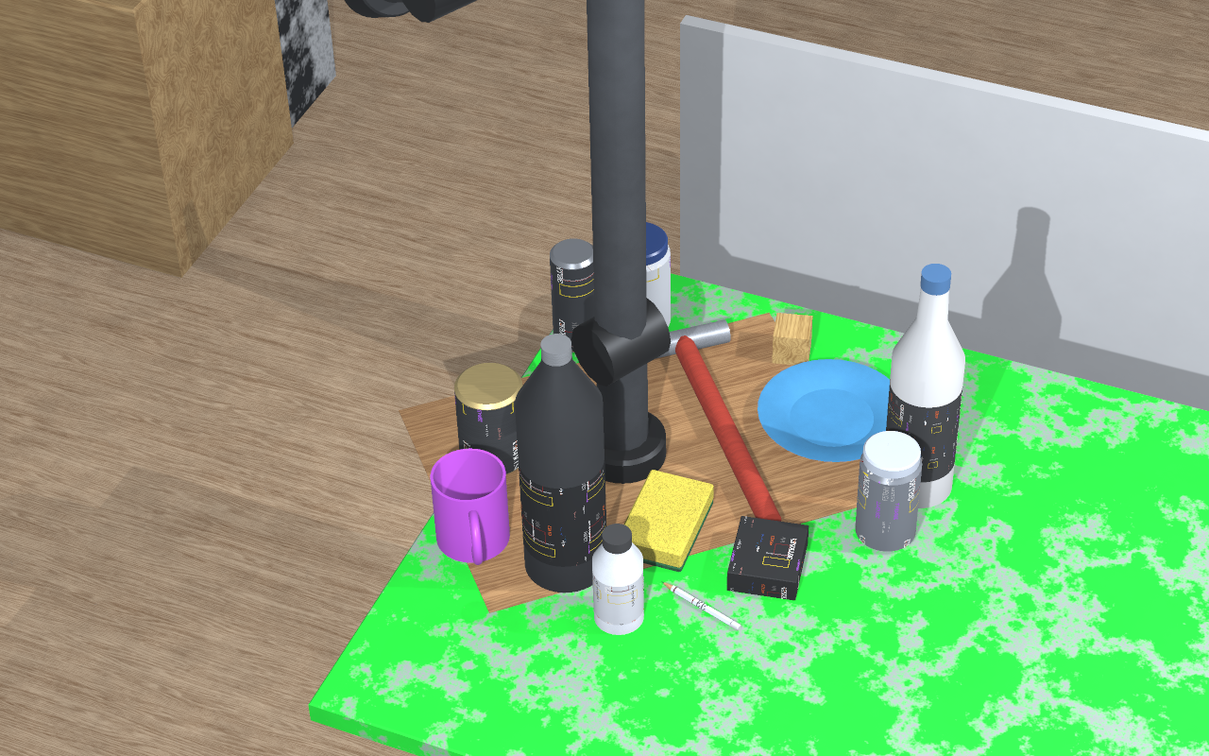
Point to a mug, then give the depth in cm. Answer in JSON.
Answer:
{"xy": [470, 505], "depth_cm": 256.1}

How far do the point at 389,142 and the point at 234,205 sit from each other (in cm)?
30.6

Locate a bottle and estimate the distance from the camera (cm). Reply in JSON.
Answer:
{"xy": [618, 582], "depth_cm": 248.9}

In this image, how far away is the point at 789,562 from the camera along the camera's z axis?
8.435 ft

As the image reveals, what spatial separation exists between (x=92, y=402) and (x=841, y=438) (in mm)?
1438

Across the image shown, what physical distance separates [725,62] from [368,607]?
91.6 centimetres

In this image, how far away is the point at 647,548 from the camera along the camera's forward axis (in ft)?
8.515

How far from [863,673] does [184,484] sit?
4.644ft

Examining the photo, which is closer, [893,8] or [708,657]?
[708,657]

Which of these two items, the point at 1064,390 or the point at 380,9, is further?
the point at 1064,390

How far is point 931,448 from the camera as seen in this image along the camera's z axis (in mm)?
2605

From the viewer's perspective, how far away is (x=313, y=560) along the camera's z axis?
11.435 ft

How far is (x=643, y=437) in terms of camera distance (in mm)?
2692

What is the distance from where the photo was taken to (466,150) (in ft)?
13.685

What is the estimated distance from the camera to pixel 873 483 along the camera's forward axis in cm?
255.3

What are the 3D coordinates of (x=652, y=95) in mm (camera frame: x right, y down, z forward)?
(83, -488, 4274)

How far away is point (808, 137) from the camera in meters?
3.120

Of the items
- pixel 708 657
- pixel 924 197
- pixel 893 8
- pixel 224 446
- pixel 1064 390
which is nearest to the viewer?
pixel 708 657

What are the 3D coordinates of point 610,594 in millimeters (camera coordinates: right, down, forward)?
(6, 220, 2503)
